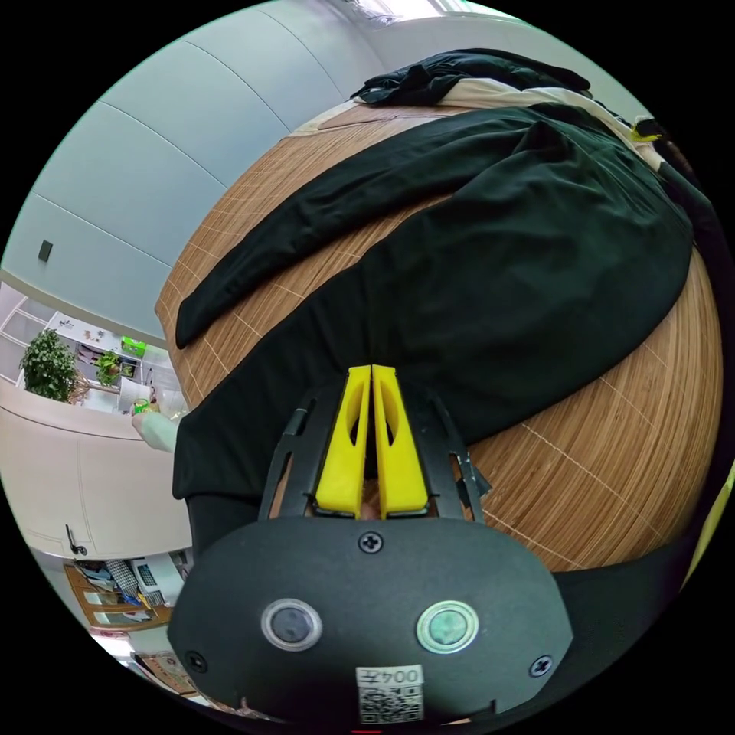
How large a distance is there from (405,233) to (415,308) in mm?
96

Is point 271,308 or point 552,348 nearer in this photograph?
point 552,348

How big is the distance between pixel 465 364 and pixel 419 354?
0.042 metres

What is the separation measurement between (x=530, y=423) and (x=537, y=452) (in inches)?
1.11

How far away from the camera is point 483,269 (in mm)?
181

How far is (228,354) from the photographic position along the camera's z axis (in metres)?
0.322

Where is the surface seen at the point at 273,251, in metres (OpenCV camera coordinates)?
(-0.161, -0.200, 0.302)

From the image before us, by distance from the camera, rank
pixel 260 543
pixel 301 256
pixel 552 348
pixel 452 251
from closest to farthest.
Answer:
pixel 260 543, pixel 552 348, pixel 452 251, pixel 301 256

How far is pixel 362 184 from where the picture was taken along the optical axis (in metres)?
0.265

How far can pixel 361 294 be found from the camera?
0.743 feet

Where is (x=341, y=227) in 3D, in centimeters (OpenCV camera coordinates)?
(-4.4, -21.1, 27.2)

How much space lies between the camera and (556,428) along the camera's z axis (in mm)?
149

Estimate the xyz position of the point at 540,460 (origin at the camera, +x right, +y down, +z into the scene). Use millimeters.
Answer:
(149, 77, 150)

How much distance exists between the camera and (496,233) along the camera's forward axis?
174 millimetres

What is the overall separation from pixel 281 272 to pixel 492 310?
313 millimetres

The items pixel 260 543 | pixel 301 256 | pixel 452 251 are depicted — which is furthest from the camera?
pixel 301 256

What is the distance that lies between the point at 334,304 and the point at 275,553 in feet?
0.755

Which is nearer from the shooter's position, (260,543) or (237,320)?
(260,543)

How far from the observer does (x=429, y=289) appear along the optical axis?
7.86 inches

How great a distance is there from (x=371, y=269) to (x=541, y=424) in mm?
232

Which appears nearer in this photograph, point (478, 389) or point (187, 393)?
point (478, 389)

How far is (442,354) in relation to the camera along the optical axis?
0.183 meters

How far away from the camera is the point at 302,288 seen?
288 millimetres
